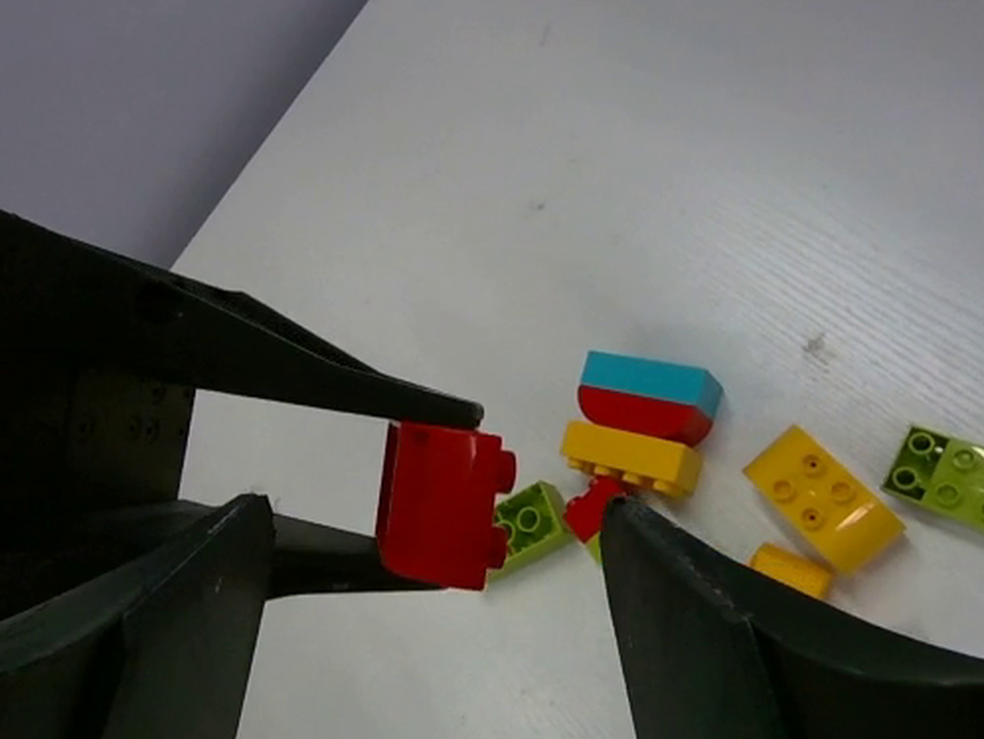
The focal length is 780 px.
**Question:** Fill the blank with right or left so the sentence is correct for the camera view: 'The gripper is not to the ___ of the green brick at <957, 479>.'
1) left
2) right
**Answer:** 2

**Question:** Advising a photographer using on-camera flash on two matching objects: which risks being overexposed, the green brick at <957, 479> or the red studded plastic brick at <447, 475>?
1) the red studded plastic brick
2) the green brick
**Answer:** 1

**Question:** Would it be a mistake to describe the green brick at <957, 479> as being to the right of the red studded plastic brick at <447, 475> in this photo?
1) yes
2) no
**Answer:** 2

